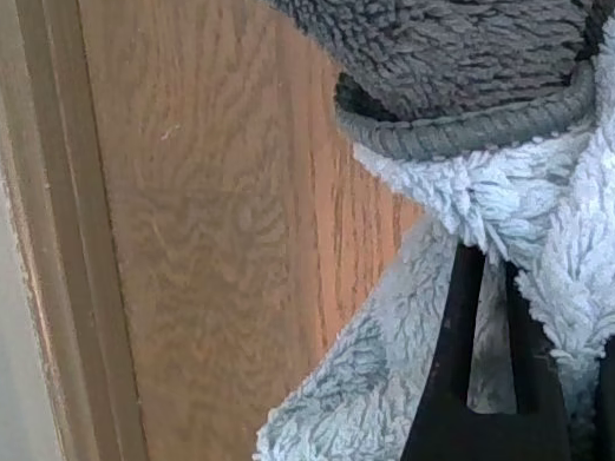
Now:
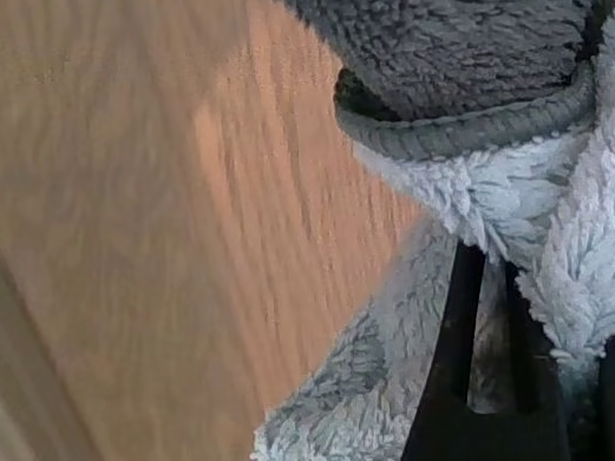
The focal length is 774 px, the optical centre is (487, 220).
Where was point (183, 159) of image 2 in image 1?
[299, 193]
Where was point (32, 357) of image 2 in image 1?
[124, 374]
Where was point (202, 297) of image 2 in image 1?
[289, 336]
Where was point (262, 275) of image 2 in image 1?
[348, 320]
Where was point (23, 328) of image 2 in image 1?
[123, 343]
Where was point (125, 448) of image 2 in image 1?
out of view
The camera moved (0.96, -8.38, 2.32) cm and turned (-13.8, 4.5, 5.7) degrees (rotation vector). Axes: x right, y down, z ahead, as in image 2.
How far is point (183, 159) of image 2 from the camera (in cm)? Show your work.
Match in image 1: (299, 193)
Lens distortion: small
With the camera's turn undone = (299, 193) rotated by (13.8, -4.5, -5.7) degrees = (213, 22)
Shift in y = 22 − 159 = -137 px
Pixels from centre = 22 − 220 = -198 px
Depth = (focal length × move down − pixels from centre × move ahead) / shift = (774 × (-8.38) − (-198) × 2.32) / (-137) = (-6486.12 − (-459.36)) / (-137) = -6026.76 / (-137) = 44.0 cm
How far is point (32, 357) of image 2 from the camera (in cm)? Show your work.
Match in image 1: (124, 374)
Lens distortion: small
With the camera's turn undone = (124, 374) rotated by (13.8, -4.5, -5.7) degrees = (65, 227)
Shift in y = 227 − 357 = -130 px
Pixels from centre = 227 − 220 = 7 px
Depth = (focal length × move down − pixels from centre × move ahead) / shift = (774 × (-8.38) − 7 × 2.32) / (-130) = (-6486.12 − 16.24) / (-130) = -6502.36 / (-130) = 50.0 cm
